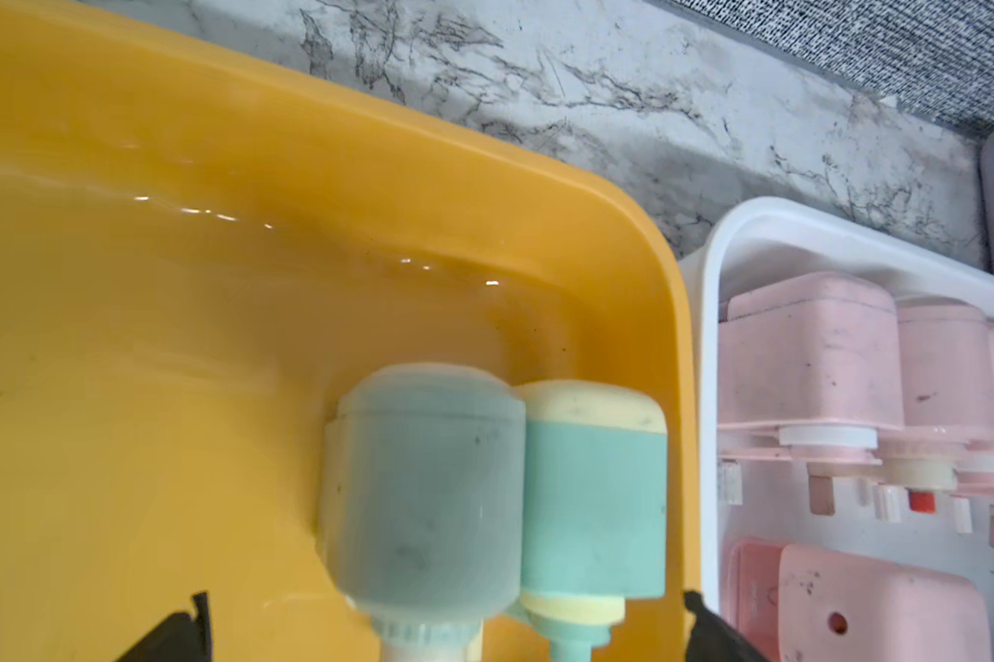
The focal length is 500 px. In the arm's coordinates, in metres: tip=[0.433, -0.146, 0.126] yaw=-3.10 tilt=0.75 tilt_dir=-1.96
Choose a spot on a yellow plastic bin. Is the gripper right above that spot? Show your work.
Yellow plastic bin: pixel (14, 402)
Where the gripper would land: (389, 595)
Gap right in the picture ≈ -0.111 m
Gap up in the picture ≈ 0.050 m
Picture right, in the arm's axes = (cos(yaw), sin(yaw)) = (cos(-3.10), sin(-3.10)) = (-0.999, -0.042)
Picture up, in the arm's axes = (-sin(yaw), cos(yaw)) = (0.042, -0.999)
Move = gap right · picture right + gap up · picture up = -0.111 · (-0.999, -0.042) + 0.050 · (0.042, -0.999) = (0.113, -0.045) m
Goal = tip + move = (0.433, -0.146) + (0.113, -0.045) = (0.546, -0.191) m
Length of the move = √(0.113² + (-0.045)²) = 0.122 m
Lined up (within 0.02 m)? 0.122 ≥ 0.02, so no
